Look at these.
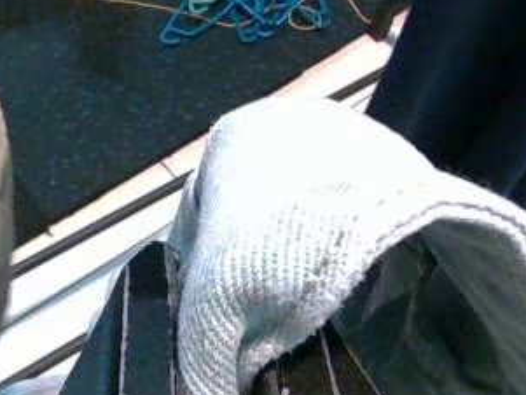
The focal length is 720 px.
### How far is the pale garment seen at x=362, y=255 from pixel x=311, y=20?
~1151mm

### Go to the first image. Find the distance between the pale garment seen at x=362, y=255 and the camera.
~72mm

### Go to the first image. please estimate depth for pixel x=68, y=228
~920mm

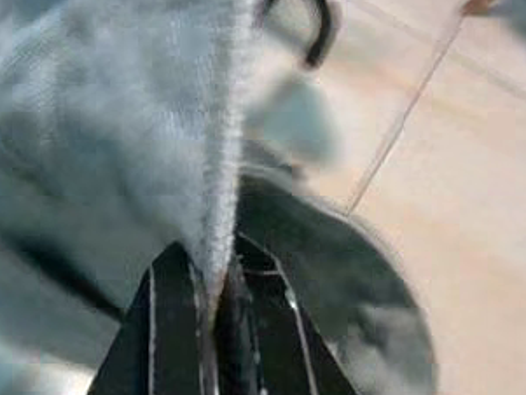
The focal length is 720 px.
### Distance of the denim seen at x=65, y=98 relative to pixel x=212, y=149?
~36mm

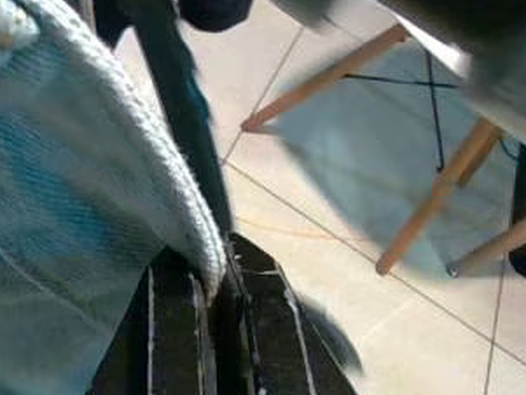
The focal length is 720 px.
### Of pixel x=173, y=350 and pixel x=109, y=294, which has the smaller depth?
pixel x=173, y=350

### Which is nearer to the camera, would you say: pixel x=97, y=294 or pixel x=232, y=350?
pixel x=232, y=350

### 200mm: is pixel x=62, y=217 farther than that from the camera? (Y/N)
N

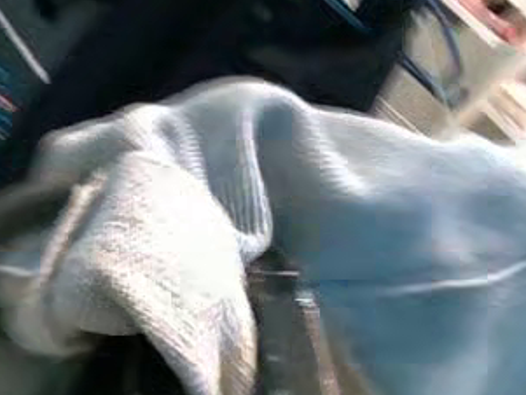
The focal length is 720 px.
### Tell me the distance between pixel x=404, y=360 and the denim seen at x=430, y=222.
~25mm

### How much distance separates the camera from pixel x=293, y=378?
~74mm

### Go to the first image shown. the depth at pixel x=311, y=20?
~1182mm

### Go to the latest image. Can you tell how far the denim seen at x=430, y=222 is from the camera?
~131mm

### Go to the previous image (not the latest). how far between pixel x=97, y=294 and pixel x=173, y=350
~33mm

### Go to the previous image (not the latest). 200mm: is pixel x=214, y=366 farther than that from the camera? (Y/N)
N

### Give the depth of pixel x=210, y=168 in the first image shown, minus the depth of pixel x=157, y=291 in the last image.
22mm

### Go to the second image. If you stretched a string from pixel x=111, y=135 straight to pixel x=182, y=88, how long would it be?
~17mm

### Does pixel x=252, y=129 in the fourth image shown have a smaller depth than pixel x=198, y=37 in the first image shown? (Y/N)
Y

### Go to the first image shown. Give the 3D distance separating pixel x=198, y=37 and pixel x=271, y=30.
~120mm

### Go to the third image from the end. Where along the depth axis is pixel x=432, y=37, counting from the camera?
~1153mm

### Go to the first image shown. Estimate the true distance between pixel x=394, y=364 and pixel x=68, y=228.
~859mm

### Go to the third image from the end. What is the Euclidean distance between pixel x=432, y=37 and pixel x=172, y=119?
~1115mm

